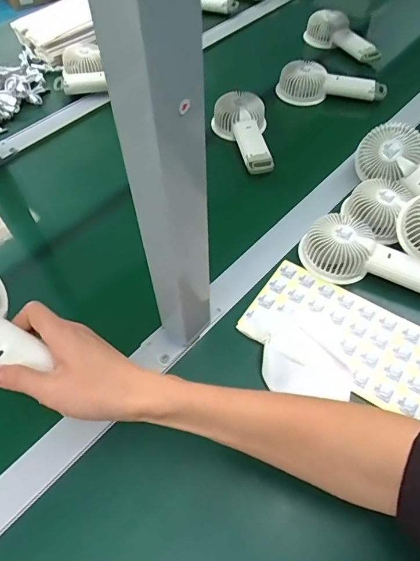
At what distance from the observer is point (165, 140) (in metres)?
0.24

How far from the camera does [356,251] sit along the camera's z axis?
1.572 feet

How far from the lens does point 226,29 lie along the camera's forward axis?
3.135 ft

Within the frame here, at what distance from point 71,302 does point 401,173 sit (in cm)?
73.3

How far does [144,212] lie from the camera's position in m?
0.31

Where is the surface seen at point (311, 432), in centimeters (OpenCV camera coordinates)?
(7.7, 11.6, 31.3)

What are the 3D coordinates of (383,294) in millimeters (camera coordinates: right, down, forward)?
(211, 17, 498)

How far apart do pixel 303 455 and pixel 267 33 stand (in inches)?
40.42

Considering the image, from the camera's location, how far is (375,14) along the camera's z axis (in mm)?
1722

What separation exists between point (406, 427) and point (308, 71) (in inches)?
24.34

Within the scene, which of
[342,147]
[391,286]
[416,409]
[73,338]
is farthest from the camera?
[342,147]

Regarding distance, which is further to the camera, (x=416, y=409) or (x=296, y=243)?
(x=296, y=243)

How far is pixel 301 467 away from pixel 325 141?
29.53 inches

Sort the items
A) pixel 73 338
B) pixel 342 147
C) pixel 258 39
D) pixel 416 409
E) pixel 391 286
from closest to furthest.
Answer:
pixel 73 338
pixel 416 409
pixel 391 286
pixel 342 147
pixel 258 39

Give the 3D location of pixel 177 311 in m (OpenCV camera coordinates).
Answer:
(-0.031, 0.030, 0.401)

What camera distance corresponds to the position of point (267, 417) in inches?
12.57

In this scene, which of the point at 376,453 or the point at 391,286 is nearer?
the point at 376,453

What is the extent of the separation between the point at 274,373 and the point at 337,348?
7.7cm

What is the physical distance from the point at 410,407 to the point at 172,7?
398mm

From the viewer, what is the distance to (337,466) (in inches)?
12.15

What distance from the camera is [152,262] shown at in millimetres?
365

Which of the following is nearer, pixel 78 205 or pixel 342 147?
pixel 78 205

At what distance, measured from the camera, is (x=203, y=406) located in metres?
0.32
